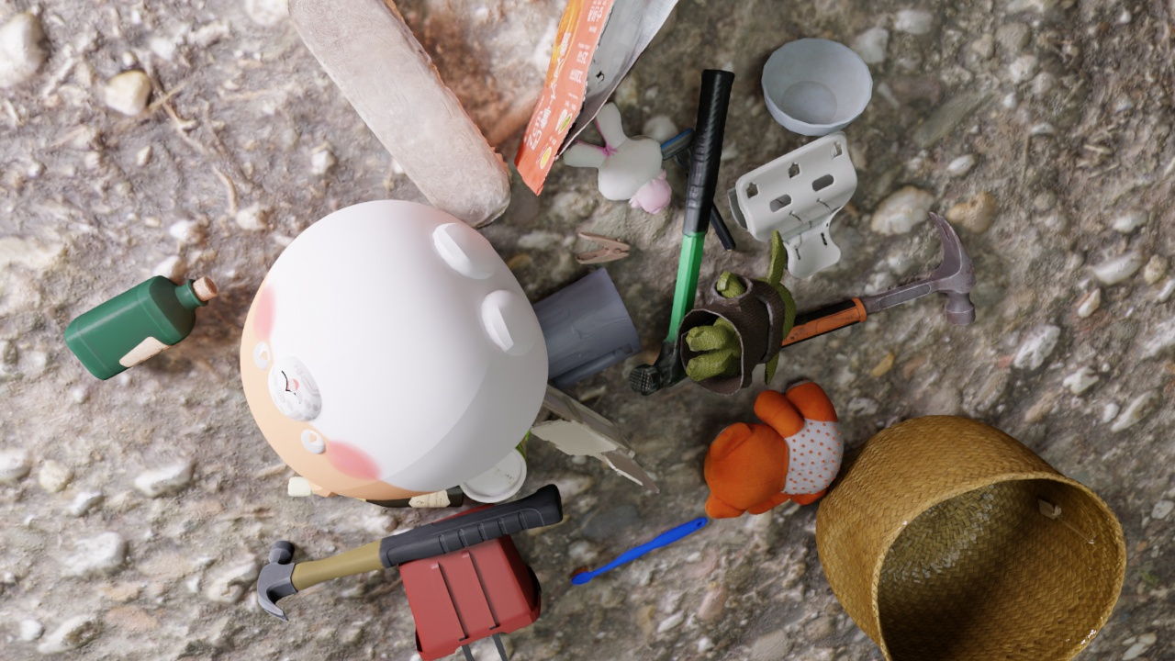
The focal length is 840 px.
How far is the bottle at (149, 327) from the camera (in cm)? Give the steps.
Edge pixels: (76, 357), (214, 284)
Physical size across the view ≈ 14.8 cm
Size in pixels = sqrt((214 - 76)^2 + (357 - 284)^2) = 156 px
Distance from the camera = focal length * physical size / size in pixels = 840 * 14.8 / 156 = 79.7 cm
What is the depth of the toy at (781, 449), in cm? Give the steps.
Edge pixels: (704, 457), (842, 457)
Physical size across the view ≈ 16.0 cm
Size in pixels = 842 - 704 = 138 px
Distance from the camera = focal length * physical size / size in pixels = 840 * 16.0 / 138 = 97.4 cm
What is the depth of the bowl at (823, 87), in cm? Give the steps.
Edge pixels: (761, 87), (872, 87)
Physical size across the view ≈ 11.0 cm
Size in pixels = 872 - 761 = 111 px
Distance from the camera = focal length * physical size / size in pixels = 840 * 11.0 / 111 = 83.2 cm
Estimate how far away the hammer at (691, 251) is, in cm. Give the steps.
Edge pixels: (728, 72), (652, 393)
Physical size across the view ≈ 33.1 cm
Size in pixels = sqrt((728 - 652)^2 + (393 - 72)^2) = 330 px
Distance from the camera = focal length * physical size / size in pixels = 840 * 33.1 / 330 = 84.3 cm
